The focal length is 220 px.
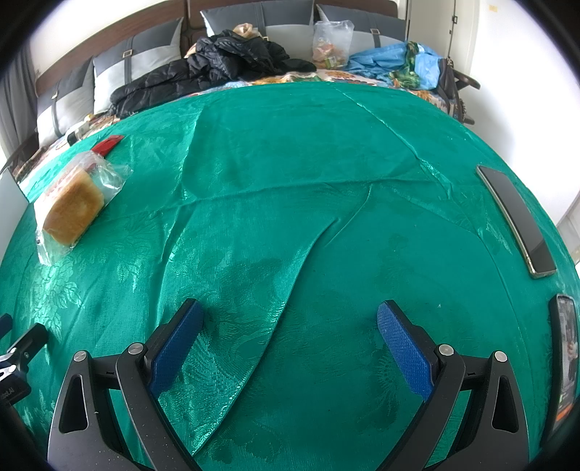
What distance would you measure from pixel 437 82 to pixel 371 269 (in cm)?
114.0

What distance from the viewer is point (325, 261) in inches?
4.98

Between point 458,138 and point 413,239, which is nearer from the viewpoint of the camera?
point 413,239

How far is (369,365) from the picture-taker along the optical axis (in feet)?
0.299

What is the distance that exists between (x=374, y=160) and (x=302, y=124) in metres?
0.098

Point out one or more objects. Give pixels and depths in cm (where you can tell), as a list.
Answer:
- bread [74,206]
- clear snack bag [332,43]
- red packet [108,144]: 22.8 cm

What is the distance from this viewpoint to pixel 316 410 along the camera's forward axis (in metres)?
0.079

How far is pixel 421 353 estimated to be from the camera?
6.2 centimetres

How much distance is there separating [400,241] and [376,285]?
39 millimetres

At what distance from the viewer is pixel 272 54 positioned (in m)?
0.649

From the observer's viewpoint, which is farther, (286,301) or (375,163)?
(375,163)

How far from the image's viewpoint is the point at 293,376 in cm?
9.0

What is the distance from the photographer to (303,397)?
84 millimetres

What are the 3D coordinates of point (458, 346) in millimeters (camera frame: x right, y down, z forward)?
(98, 61, 89)

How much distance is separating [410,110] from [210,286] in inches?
15.73

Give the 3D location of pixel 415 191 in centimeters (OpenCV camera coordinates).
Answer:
(10.8, -4.1, 16.3)

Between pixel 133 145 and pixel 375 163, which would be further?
pixel 133 145

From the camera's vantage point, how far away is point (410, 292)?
112 millimetres
